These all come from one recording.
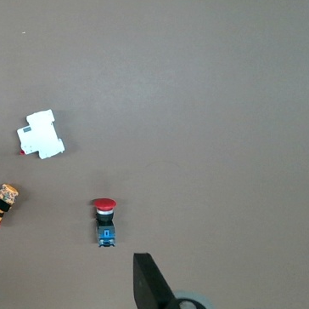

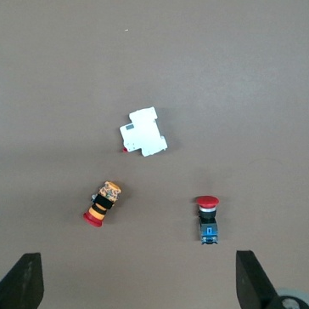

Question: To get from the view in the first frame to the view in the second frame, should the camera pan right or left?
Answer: Left.

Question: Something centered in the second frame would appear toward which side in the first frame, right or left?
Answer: Left.

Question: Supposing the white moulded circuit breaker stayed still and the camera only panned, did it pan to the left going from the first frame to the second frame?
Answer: Yes.

